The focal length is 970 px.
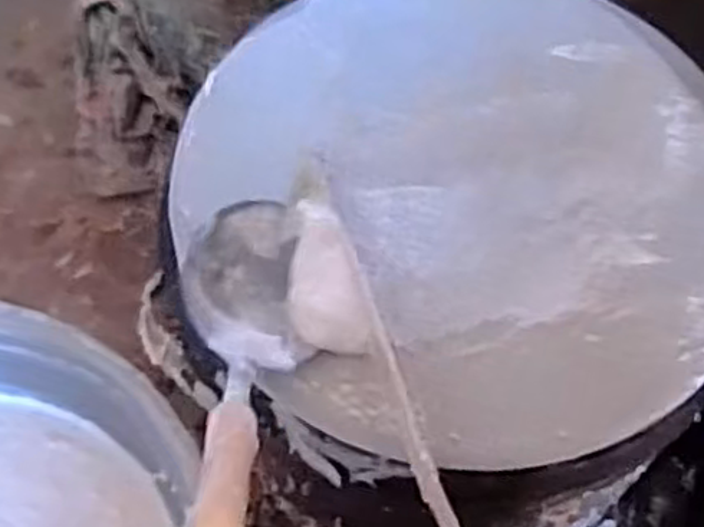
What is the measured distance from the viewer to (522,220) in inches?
23.74

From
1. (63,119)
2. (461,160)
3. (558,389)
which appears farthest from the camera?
(63,119)

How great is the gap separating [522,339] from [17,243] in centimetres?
124.7

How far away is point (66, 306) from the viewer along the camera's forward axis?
1636mm

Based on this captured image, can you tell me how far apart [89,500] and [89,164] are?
3.196 ft

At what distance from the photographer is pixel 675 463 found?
2.507 ft

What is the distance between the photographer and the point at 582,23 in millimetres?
690

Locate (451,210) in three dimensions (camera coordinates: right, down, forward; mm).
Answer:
(63, -32, 605)

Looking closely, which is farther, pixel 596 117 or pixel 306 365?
pixel 596 117

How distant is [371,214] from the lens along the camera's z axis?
59.6 centimetres

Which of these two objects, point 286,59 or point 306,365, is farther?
point 286,59

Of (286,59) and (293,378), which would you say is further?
(286,59)

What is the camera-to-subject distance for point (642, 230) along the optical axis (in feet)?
1.970

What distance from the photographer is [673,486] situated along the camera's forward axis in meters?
0.765

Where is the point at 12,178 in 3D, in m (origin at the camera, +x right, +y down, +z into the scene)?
(-0.552, -0.133, 1.640)

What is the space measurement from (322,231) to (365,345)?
0.072 meters

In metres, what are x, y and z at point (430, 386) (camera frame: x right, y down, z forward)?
(0.045, 0.072, 0.551)

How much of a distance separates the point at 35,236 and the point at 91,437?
2.714ft

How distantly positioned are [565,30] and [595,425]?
289mm

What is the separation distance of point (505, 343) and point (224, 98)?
0.804 feet

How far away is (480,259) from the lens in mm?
593

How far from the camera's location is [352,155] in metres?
0.627

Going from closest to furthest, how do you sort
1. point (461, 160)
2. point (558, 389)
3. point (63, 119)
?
point (558, 389)
point (461, 160)
point (63, 119)
